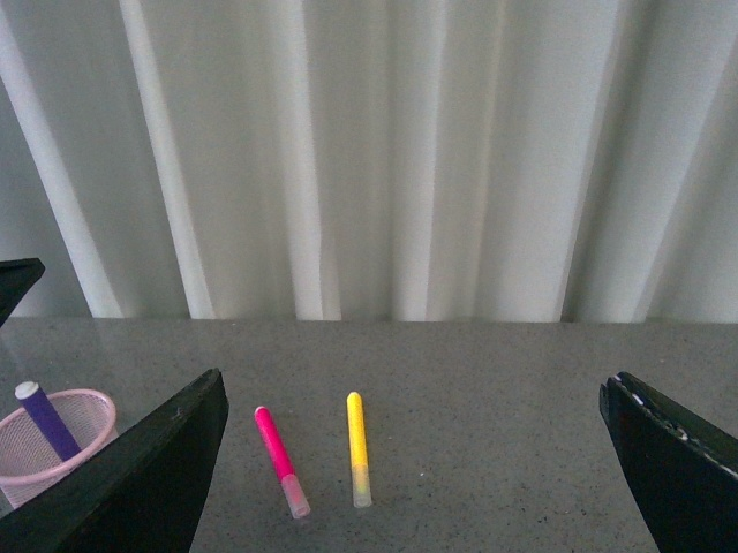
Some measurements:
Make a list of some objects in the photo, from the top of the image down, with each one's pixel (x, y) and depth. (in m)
1. purple marker: [30, 394]; 0.317 m
2. pink mesh basket: [29, 466]; 0.359 m
3. yellow marker: [361, 492]; 0.401 m
4. pink marker: [299, 506]; 0.386 m

